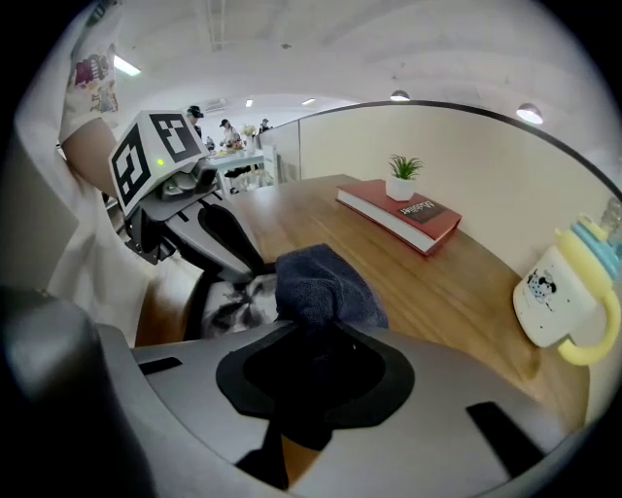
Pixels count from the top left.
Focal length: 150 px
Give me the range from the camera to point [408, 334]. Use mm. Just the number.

119

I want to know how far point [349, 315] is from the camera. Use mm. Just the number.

107

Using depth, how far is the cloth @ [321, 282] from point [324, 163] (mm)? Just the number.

719

